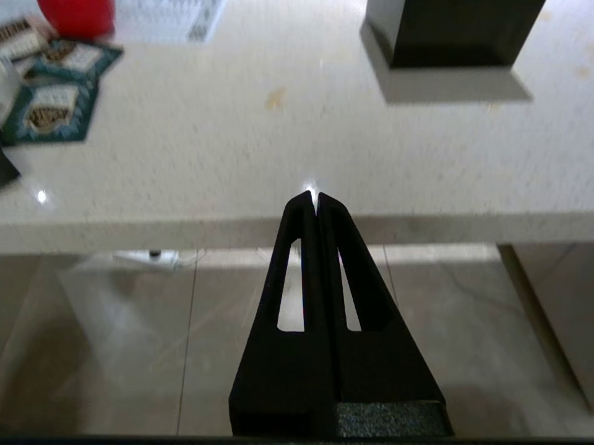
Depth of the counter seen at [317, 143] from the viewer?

around 13.2 inches

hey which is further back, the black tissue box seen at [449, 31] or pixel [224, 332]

pixel [224, 332]

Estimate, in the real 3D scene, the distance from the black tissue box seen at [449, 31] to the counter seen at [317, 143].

around 7.1 inches

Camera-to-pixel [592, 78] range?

around 15.9 inches

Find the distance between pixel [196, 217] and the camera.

around 10.7 inches

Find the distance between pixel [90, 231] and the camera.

around 10.6 inches

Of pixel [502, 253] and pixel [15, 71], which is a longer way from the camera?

pixel [502, 253]

